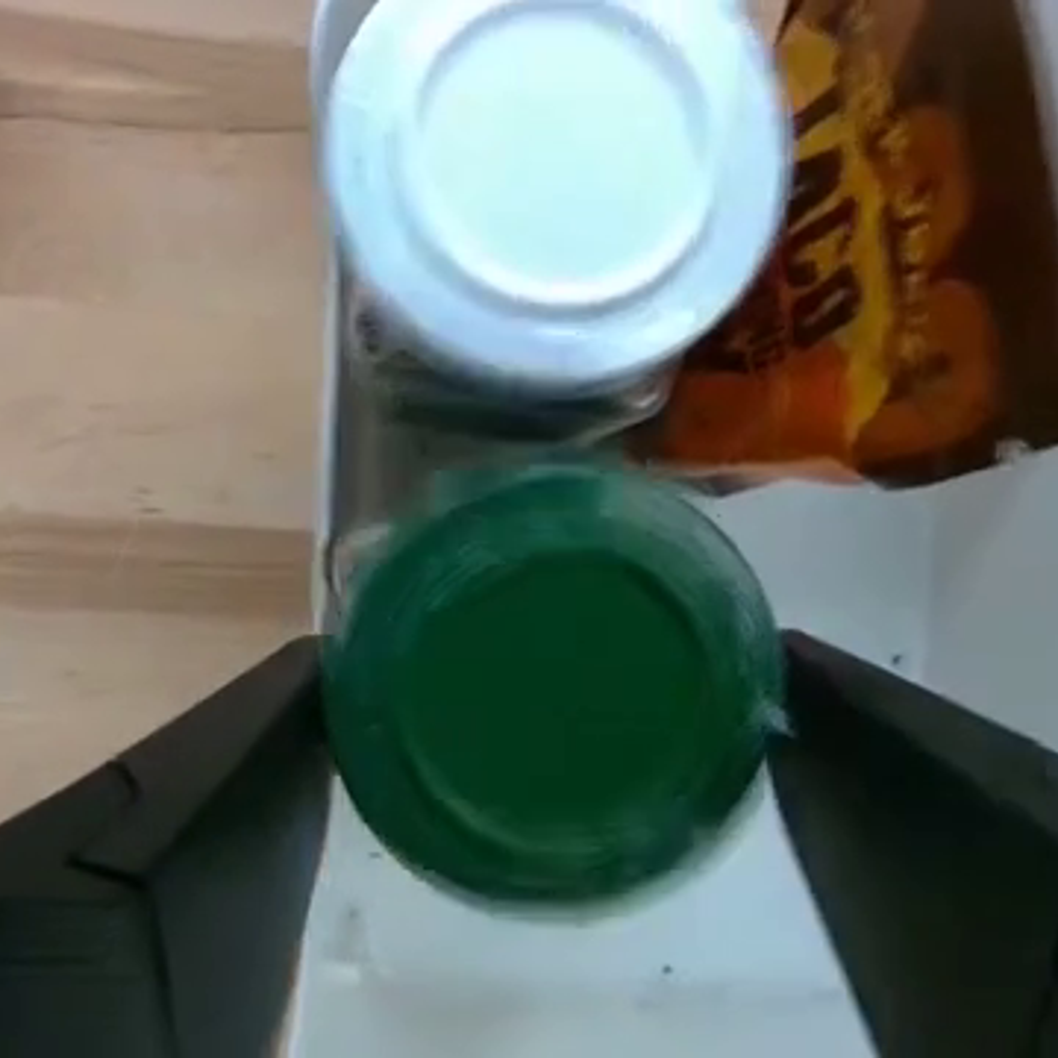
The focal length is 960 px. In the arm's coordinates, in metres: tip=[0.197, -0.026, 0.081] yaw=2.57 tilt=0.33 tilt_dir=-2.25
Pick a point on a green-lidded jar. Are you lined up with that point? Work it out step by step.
Green-lidded jar: at (551, 683)
Where the gripper would land: (572, 687)
Offset right in the picture ≈ -0.004 m
Offset up in the picture ≈ 0.005 m
Picture right, in the arm's axes = (cos(yaw), sin(yaw)) = (cos(2.57), sin(2.57)) = (-0.841, 0.541)
Picture up, in the arm's axes = (-sin(yaw), cos(yaw)) = (-0.541, -0.841)
Move = offset right × picture right + offset up × picture up = -0.004 × (-0.841, 0.541) + 0.005 × (-0.541, -0.841) = (0.001, -0.006) m
Target = tip + move = (0.197, -0.026) + (0.001, -0.006) = (0.198, -0.032) m
Distance to move = √(0.001² + (-0.006)²) = 0.006 m
Lined up (within 0.02 m)? 0.006 < 0.02, so yes
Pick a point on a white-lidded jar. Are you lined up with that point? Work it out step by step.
White-lidded jar: at (551, 163)
Where the gripper would land: (572, 687)
Offset right in the picture ≈ -0.004 m
Offset up in the picture ≈ 0.053 m
Picture right, in the arm's axes = (cos(yaw), sin(yaw)) = (cos(2.57), sin(2.57)) = (-0.841, 0.541)
Picture up, in the arm's axes = (-sin(yaw), cos(yaw)) = (-0.541, -0.841)
Move = offset right × picture right + offset up × picture up = -0.004 × (-0.841, 0.541) + 0.053 × (-0.541, -0.841) = (-0.025, -0.047) m
Target = tip + move = (0.197, -0.026) + (-0.025, -0.047) = (0.172, -0.073) m
Distance to move = √((-0.025)² + (-0.047)²) = 0.053 m
Lined up (within 0.02 m)? 0.053 ≥ 0.02, so no
